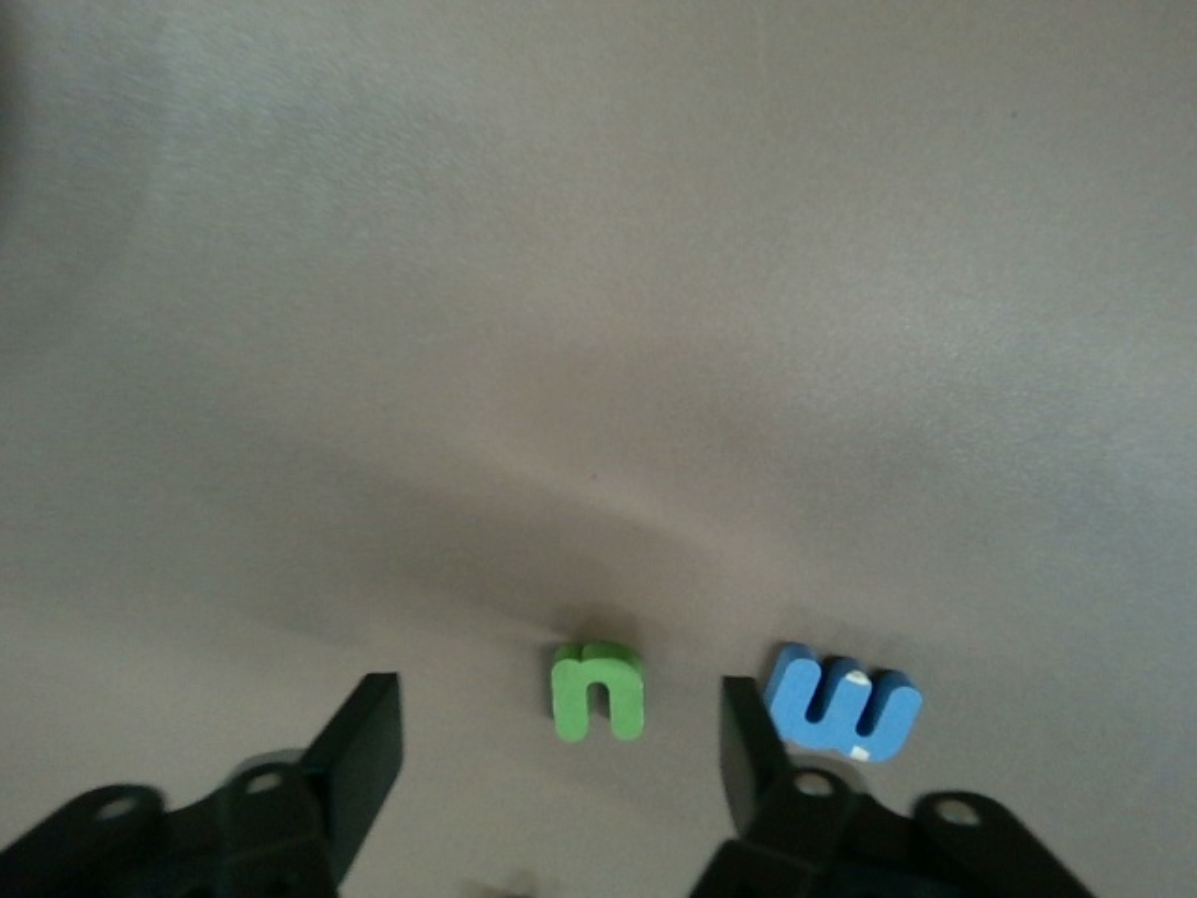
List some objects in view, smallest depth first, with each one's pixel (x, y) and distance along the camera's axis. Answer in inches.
green letter n: [578, 666], 7.3 in
blue letter m: [836, 708], 7.3 in

